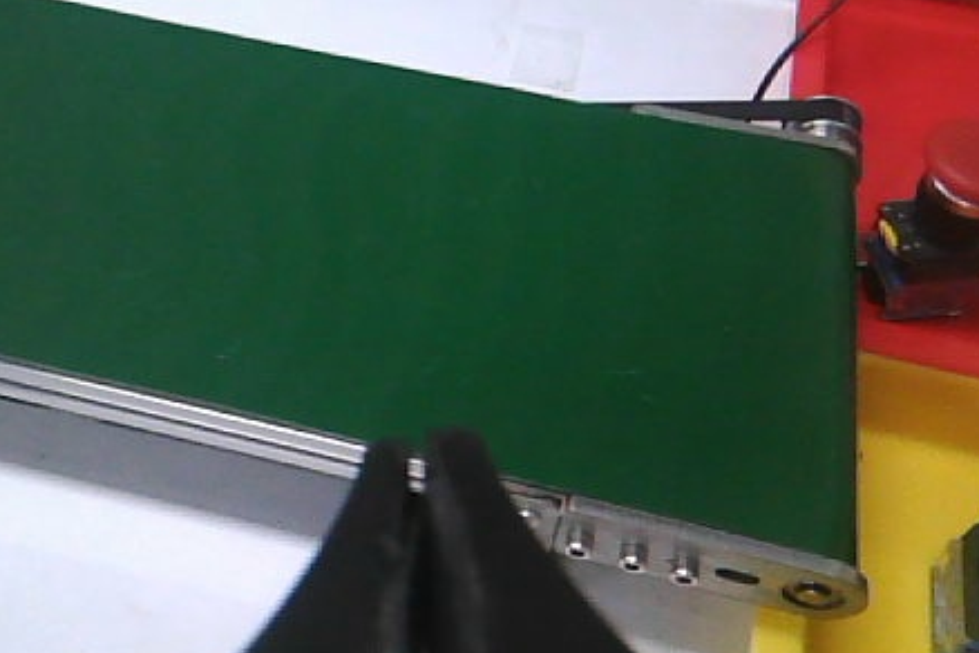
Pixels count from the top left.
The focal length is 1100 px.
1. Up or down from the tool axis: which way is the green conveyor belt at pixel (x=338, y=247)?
down
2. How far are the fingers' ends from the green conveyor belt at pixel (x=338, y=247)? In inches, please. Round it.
approx 9 inches
